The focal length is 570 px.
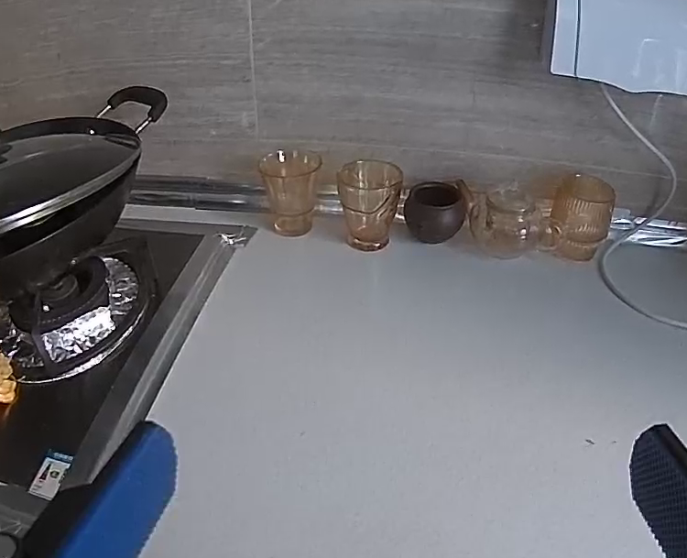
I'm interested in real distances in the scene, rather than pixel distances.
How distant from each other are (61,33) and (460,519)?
730 millimetres

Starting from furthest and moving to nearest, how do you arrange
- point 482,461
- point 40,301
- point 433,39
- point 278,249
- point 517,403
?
point 278,249
point 433,39
point 40,301
point 517,403
point 482,461

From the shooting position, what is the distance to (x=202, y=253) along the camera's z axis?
65.0cm

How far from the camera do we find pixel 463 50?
1.903 feet

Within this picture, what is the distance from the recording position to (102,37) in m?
0.634

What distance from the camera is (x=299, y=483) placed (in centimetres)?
41.6

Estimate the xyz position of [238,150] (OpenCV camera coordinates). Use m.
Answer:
(-0.137, -0.164, 0.706)

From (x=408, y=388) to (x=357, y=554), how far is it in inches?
6.56

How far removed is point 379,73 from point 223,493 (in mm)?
469

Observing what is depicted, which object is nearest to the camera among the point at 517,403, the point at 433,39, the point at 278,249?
the point at 517,403

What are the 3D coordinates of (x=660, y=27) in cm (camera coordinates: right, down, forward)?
(32.1, -26.3, 47.3)

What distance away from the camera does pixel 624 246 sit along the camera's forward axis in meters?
0.662

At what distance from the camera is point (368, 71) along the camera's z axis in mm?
616

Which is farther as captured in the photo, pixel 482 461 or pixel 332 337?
pixel 332 337

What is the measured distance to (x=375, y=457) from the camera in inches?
17.12

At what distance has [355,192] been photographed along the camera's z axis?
0.626 m

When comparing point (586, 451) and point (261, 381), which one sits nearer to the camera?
point (586, 451)

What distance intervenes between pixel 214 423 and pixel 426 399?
184 millimetres

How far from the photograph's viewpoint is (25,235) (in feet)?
1.301

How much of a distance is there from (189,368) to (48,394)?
144mm

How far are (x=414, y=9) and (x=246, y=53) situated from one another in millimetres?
203

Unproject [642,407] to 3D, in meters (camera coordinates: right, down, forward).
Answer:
(0.273, 0.119, 0.458)

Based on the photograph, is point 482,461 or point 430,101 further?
point 430,101
